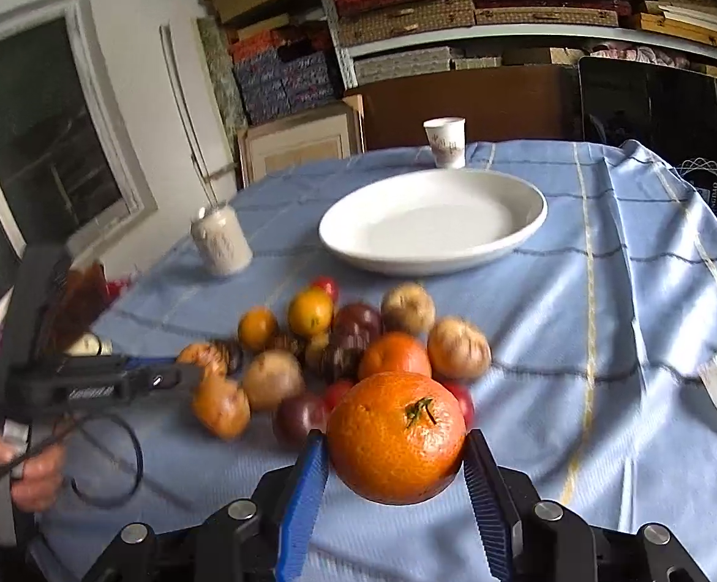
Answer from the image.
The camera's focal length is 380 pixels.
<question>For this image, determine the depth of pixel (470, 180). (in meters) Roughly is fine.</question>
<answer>Estimated at 0.49 meters.</answer>
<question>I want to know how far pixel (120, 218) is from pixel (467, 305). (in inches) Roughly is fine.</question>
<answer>Roughly 62 inches.</answer>
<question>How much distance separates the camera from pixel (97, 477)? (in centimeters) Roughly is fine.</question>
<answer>Roughly 23 centimeters.</answer>
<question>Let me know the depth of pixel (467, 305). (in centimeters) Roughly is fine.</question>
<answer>Roughly 31 centimeters.</answer>
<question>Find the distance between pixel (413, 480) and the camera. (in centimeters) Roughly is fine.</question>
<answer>It's 9 centimeters away.</answer>
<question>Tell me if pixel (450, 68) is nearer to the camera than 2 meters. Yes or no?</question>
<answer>yes</answer>
